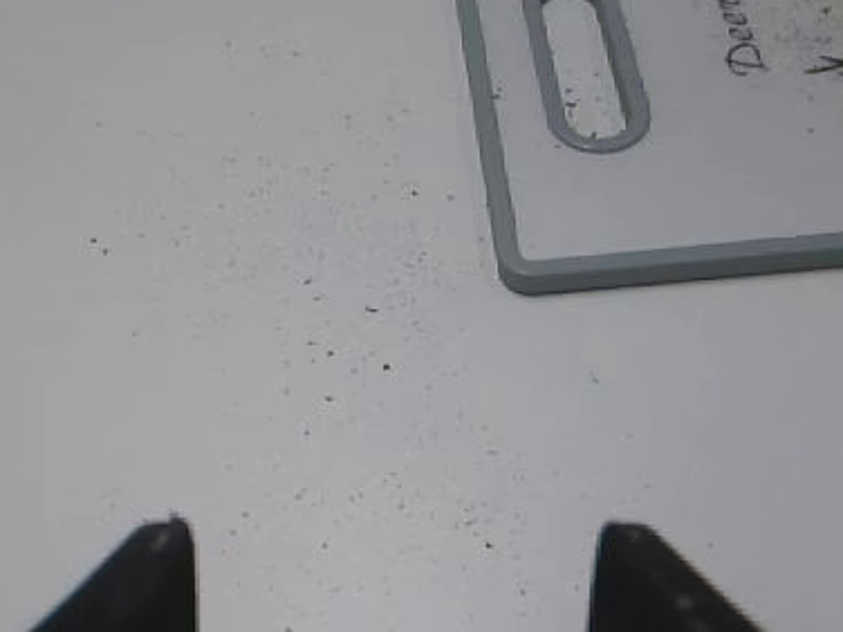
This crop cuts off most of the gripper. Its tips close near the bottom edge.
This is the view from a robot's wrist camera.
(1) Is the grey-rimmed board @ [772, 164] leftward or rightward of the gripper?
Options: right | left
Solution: right
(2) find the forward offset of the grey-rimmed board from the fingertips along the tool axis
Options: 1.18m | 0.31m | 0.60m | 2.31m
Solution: 0.31m
